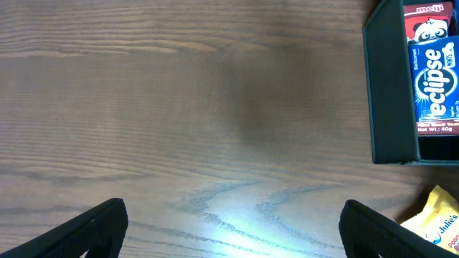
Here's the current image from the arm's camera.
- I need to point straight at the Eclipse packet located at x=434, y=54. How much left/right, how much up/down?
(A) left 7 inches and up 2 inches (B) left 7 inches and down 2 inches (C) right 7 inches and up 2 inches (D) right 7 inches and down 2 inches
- (C) right 7 inches and up 2 inches
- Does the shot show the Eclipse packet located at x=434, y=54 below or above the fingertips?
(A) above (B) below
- (A) above
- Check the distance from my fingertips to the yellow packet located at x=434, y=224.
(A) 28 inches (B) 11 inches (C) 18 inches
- (B) 11 inches
